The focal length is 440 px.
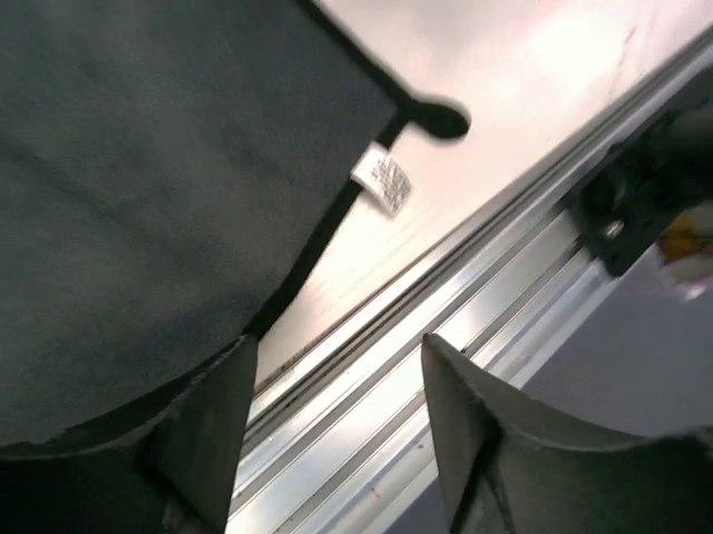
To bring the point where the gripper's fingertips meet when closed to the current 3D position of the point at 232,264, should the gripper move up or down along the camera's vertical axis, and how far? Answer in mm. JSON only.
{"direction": "up", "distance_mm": 27}

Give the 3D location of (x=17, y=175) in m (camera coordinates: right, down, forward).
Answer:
(-0.133, -0.037, 0.165)

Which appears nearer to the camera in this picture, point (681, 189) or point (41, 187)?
point (41, 187)

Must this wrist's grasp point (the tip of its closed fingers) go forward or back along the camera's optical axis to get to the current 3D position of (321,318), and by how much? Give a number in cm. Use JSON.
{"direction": "forward", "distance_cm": 6.9}

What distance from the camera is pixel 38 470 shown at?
4.7 cm

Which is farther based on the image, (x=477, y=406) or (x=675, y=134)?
(x=675, y=134)

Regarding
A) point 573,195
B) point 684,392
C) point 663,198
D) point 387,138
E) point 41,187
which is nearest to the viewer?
point 41,187

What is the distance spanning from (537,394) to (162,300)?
229 millimetres

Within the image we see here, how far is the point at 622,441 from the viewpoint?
0.204 feet

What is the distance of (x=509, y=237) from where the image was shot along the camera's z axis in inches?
10.27

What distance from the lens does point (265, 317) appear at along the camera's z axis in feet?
0.677

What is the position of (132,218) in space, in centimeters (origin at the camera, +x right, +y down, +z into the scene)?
(-9.8, -2.2, 18.2)

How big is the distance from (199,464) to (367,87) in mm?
190

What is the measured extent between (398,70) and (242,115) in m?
0.087

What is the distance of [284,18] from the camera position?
0.203 m

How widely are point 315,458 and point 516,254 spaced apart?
16.3 cm

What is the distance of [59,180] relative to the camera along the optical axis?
0.560 ft

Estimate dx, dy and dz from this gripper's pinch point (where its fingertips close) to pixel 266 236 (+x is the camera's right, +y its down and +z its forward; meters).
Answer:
(-0.038, -0.041, 0.057)

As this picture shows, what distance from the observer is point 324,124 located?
0.214 metres

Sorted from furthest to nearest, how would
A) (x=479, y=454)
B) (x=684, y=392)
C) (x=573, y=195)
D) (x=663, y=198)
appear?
1. (x=684, y=392)
2. (x=663, y=198)
3. (x=573, y=195)
4. (x=479, y=454)

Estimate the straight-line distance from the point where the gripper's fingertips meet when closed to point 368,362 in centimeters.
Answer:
8.3

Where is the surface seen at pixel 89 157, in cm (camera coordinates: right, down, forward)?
(-11.1, -4.6, 17.5)

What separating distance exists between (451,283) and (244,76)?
0.491ft

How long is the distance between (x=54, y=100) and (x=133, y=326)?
9.5cm

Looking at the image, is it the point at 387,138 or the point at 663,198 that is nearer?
the point at 387,138

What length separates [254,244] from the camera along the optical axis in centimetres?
20.3

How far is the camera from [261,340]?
20.6cm
